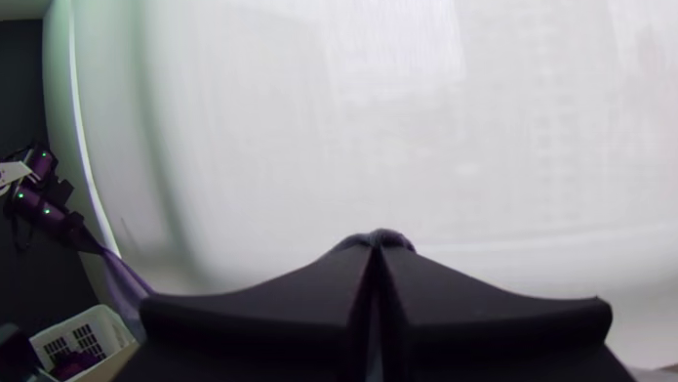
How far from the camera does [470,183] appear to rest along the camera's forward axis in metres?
0.43

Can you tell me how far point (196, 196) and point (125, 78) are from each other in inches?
15.61

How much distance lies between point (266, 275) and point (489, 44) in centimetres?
56.5

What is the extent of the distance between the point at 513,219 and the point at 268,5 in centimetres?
50.1

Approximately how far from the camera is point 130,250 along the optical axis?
0.93 m

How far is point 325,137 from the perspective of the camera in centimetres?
50.3

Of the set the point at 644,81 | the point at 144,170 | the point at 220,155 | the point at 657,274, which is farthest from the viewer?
the point at 144,170

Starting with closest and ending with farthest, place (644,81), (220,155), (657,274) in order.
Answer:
(644,81) < (657,274) < (220,155)

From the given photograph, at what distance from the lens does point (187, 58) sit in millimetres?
593

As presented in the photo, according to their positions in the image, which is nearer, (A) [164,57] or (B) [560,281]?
(B) [560,281]

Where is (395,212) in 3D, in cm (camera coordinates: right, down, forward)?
(8.3, 3.2, 48.8)

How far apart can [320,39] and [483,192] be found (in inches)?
12.66

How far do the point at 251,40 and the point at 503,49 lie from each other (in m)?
0.40

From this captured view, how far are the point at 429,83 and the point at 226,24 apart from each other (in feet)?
1.25

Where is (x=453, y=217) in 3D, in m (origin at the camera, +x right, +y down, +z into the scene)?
(0.159, 0.039, 0.452)

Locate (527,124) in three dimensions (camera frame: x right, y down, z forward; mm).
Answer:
(237, -82, 371)

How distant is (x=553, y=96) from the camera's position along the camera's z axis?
34.5 centimetres

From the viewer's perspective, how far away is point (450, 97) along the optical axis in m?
0.41

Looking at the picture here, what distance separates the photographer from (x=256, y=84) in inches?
20.96

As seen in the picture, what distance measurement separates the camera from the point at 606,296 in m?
0.38

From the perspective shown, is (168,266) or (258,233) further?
(168,266)

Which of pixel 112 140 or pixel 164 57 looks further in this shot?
pixel 112 140

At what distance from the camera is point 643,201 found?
1.048 feet
